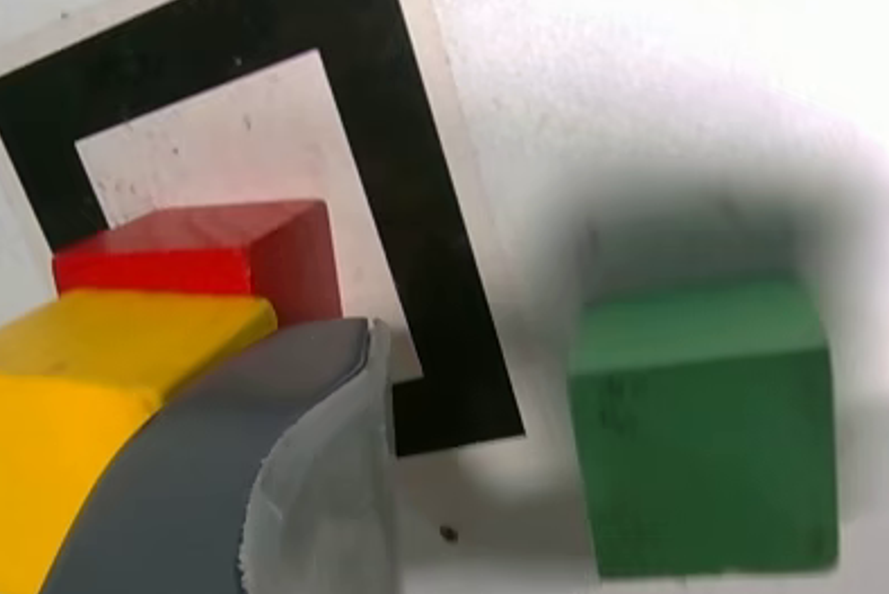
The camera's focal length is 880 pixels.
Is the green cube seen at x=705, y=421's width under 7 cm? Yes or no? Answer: yes
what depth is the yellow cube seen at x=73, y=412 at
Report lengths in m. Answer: 0.123 m
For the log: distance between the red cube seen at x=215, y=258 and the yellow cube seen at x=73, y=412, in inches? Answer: 1.6 in
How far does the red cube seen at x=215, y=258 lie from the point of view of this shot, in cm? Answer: 15.2 cm
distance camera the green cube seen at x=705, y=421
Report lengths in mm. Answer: 138 mm
